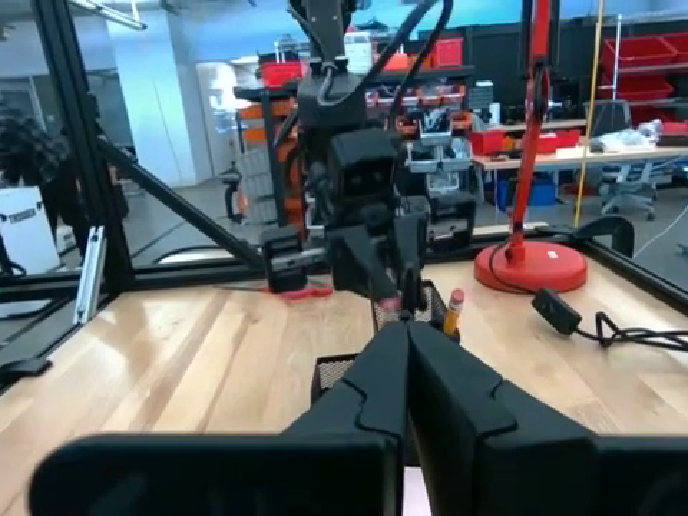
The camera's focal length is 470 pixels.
What's the distance from my viewpoint to the surface at (199, 72)?
Options: 5.1 m | 8.8 m
5.1 m
What's the distance from my viewpoint to the surface at (310, 116)?
Options: 0.4 m | 0.2 m | 0.7 m
0.4 m
What's the distance from my viewpoint to the surface at (321, 350)?
Options: 2.4 m | 0.2 m | 1.1 m | 0.5 m
0.5 m
What's the distance from my viewpoint to the surface at (141, 103)?
Options: 52.0 m | 10.9 m | 5.0 m | 23.8 m
5.0 m
What's the distance from my viewpoint to the surface at (263, 201)?
Options: 0.7 m | 1.7 m | 1.1 m | 2.7 m
2.7 m
What's the distance from my viewpoint to the surface at (664, 211)?
Options: 1.1 m | 3.5 m | 2.0 m | 6.3 m
3.5 m
does the camera sit more than 0.2 m from the surface at (456, 383)
Options: No | Yes
No
